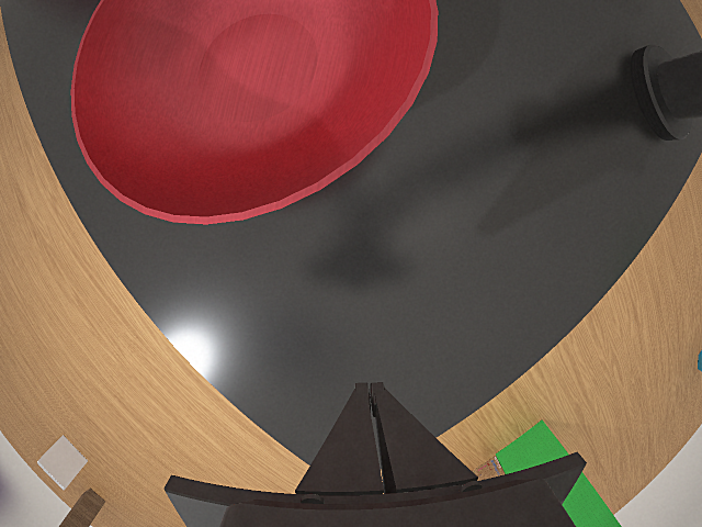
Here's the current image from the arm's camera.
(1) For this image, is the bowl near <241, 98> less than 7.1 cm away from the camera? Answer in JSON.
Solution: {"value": false}
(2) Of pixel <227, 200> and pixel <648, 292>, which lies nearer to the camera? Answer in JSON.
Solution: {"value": "pixel <227, 200>"}
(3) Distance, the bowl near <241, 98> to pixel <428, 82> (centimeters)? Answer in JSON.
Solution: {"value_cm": 11.0}
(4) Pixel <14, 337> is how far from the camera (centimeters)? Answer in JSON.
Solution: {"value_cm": 113.6}
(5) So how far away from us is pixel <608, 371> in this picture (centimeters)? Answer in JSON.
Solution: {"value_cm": 119.8}
